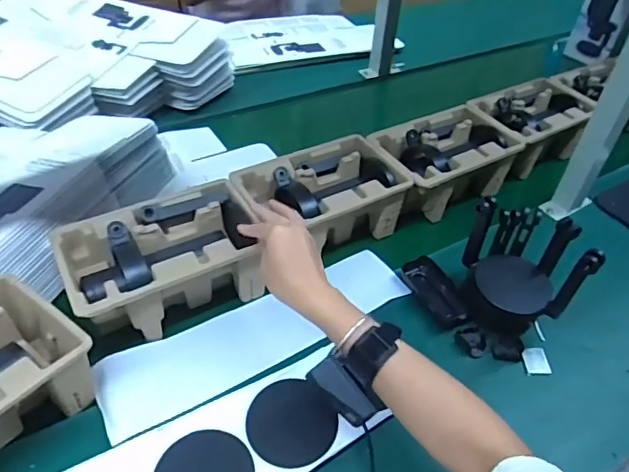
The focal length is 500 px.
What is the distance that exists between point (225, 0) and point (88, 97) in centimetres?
73.8

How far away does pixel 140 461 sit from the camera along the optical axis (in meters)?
0.497

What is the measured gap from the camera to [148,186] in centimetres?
80.1

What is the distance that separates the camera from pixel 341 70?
1171 mm

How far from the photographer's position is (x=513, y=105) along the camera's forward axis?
89.0 centimetres

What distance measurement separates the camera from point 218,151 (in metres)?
0.921

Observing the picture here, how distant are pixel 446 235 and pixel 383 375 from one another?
38.6 cm

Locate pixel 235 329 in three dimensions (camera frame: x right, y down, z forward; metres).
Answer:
(-0.094, 0.113, 0.604)

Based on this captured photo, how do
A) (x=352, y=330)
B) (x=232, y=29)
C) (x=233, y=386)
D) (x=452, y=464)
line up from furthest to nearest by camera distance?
(x=232, y=29) > (x=233, y=386) > (x=352, y=330) > (x=452, y=464)

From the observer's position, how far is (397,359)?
462mm

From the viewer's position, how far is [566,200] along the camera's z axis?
812 millimetres

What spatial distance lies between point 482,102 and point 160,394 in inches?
28.97

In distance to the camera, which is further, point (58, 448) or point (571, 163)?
point (571, 163)

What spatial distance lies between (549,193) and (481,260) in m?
0.262

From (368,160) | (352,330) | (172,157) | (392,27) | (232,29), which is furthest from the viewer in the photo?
(232,29)

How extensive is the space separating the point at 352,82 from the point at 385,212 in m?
0.551

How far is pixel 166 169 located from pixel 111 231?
0.243 metres

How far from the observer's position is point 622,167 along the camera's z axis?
0.942 meters

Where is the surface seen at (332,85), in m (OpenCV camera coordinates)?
(0.045, -0.361, 1.184)

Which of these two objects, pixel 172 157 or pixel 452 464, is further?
pixel 172 157

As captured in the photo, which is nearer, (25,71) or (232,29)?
(25,71)

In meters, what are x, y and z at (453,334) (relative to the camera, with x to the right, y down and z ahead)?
(0.176, 0.125, 0.619)

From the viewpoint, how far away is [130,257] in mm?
578
